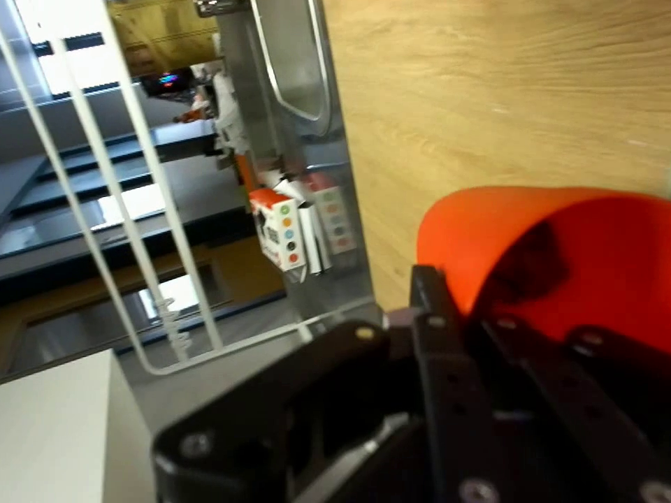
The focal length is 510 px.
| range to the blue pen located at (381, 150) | Not visible |
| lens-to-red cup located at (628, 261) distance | 18.1 centimetres |
